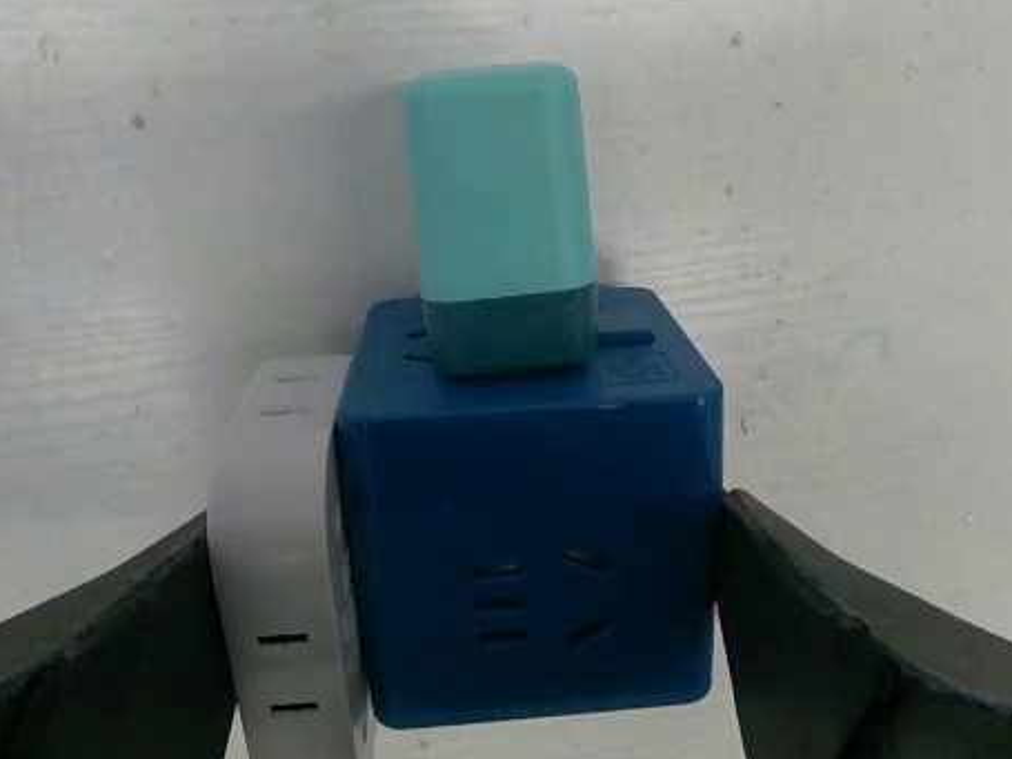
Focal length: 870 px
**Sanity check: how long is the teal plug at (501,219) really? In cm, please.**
4.5 centimeters

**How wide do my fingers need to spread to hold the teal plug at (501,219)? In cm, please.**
2.6 centimeters

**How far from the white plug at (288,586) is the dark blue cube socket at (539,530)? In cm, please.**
3.7 centimeters

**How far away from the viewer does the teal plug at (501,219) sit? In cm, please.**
12.8 centimeters

